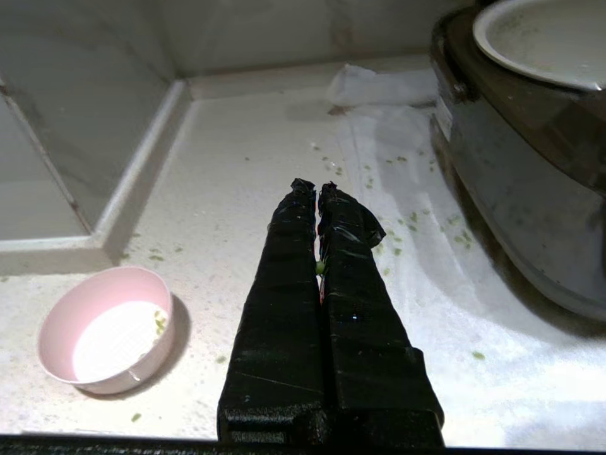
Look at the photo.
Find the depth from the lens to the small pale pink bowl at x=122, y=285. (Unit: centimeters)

41.6 cm

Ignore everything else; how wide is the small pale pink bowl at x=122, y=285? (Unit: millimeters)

121 mm

